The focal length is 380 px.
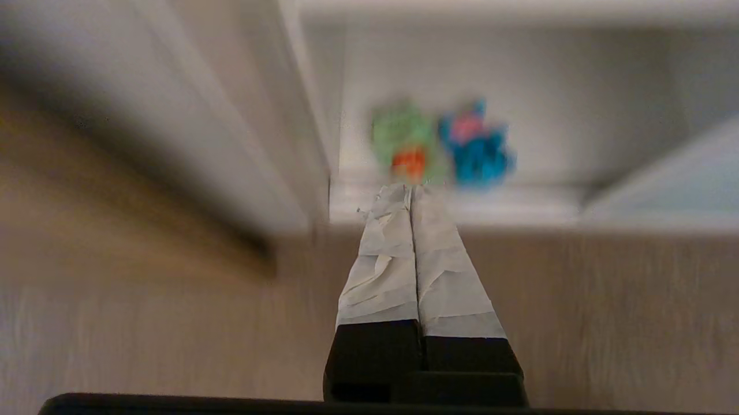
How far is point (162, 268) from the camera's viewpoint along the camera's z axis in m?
0.503

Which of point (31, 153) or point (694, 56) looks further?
point (694, 56)

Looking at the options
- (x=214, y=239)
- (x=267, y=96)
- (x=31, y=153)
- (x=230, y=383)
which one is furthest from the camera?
(x=230, y=383)

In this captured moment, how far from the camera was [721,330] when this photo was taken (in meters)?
0.806

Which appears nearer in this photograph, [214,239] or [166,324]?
[214,239]

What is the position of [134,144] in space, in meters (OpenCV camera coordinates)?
(-0.238, -0.067, 0.376)

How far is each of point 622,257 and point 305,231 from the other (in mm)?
711

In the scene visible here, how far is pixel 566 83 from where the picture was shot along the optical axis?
34.44 inches

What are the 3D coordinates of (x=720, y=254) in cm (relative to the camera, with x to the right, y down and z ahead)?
(81.2, 10.1, 85.8)

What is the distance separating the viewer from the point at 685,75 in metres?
0.827

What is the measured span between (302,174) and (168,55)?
27.3 cm

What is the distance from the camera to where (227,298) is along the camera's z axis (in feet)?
2.672

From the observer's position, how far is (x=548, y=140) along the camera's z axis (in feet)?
2.736

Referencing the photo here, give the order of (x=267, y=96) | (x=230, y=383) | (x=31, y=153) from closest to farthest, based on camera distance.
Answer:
(x=31, y=153) → (x=267, y=96) → (x=230, y=383)

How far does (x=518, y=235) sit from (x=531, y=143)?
0.209 meters

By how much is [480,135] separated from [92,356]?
92.6cm

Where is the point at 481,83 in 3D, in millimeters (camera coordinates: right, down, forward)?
(261, -298, 874)

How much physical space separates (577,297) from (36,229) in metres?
0.900

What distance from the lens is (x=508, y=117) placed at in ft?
2.783

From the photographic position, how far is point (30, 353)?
780mm

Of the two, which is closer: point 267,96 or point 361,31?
point 267,96

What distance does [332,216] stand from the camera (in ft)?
2.615

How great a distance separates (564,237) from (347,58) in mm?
657
